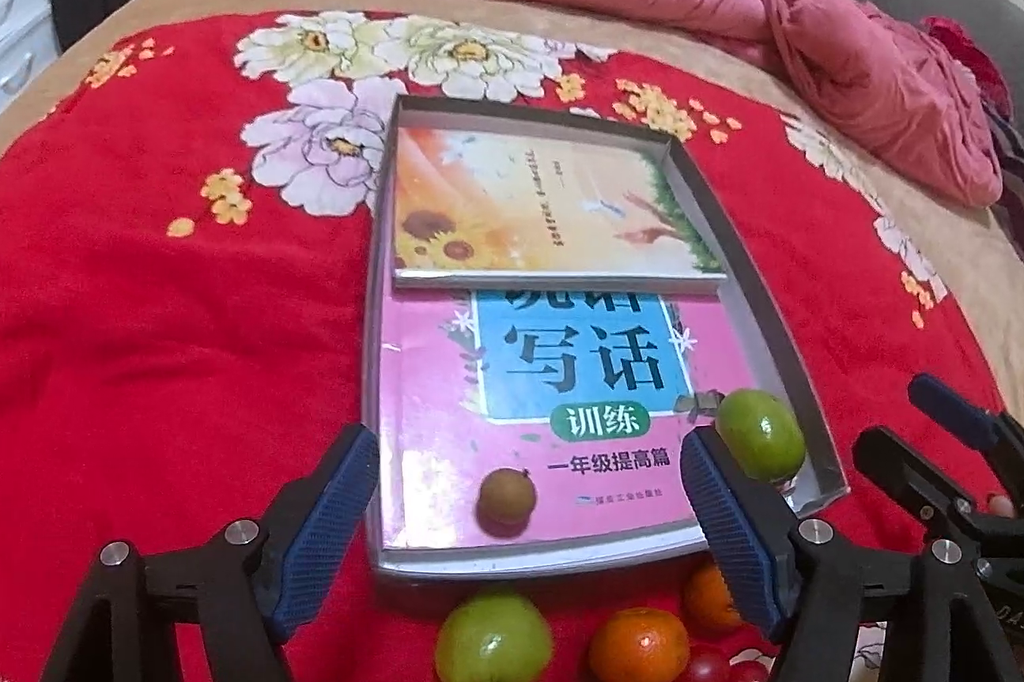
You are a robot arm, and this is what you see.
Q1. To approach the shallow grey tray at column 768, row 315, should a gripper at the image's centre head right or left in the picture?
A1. right

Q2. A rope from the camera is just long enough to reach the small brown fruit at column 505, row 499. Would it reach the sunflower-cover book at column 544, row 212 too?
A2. no

